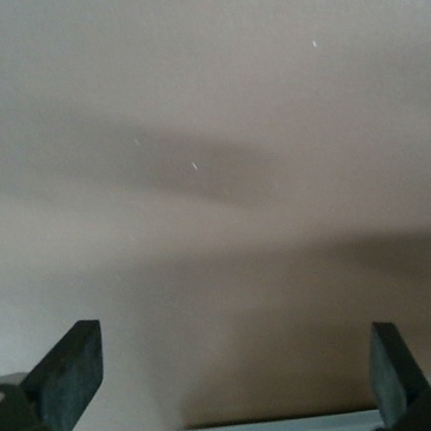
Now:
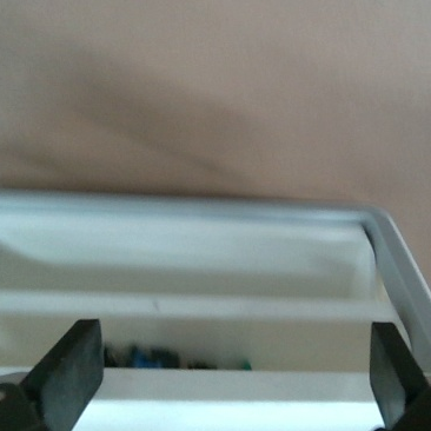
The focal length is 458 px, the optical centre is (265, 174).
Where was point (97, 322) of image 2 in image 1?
on the gripper
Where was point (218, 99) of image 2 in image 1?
hidden
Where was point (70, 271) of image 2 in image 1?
out of view
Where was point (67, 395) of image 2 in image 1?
on the gripper
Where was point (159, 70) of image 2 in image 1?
[326, 328]
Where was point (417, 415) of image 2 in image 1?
on the gripper
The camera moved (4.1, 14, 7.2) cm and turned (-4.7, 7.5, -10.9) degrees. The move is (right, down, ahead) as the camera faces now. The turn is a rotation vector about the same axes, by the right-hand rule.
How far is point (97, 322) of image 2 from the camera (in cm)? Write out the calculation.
Match in image 1: it moves with the camera, so can't triangulate
Depth by eye ≈ 14.7 cm
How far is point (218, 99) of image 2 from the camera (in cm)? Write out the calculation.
Match in image 1: hidden, so can't triangulate
Depth by eye ≈ 26.2 cm
